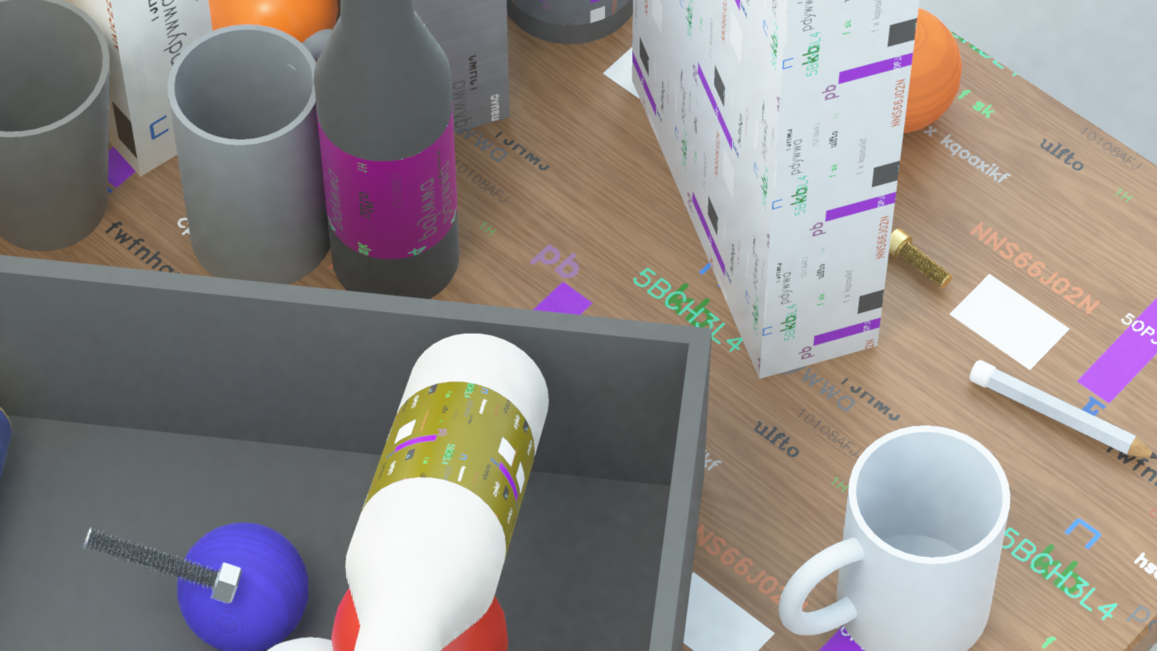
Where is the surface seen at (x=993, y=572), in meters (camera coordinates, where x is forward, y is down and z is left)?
(1.553, 0.106, -0.177)

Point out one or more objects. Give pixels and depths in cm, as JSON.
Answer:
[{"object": "bolt", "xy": [192, 572], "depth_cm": 153.0}]

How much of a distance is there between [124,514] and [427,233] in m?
0.186

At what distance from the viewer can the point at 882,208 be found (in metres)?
1.586

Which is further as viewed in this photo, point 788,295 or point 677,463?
point 788,295

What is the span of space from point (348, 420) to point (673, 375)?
158mm

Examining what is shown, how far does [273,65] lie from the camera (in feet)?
5.444

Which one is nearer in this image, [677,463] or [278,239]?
[677,463]

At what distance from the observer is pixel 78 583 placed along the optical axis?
63.28 inches

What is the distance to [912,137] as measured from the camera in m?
1.747

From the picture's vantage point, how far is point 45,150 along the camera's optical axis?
163.1 cm

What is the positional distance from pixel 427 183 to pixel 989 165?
11.35 inches

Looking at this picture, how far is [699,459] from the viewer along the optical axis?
155.7cm

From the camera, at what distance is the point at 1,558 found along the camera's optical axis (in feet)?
5.297

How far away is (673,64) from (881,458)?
227 millimetres

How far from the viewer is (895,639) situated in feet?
5.149

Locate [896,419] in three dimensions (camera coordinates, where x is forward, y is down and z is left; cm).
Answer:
(165.8, 4.3, -14.5)
